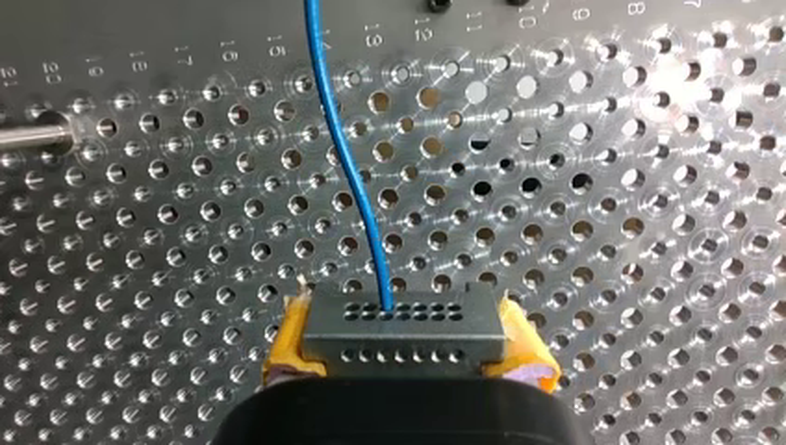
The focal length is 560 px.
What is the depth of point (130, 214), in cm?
25.6
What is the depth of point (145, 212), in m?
0.252
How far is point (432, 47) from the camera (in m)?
0.222
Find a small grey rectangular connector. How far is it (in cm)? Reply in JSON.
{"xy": [438, 338], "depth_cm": 10.9}
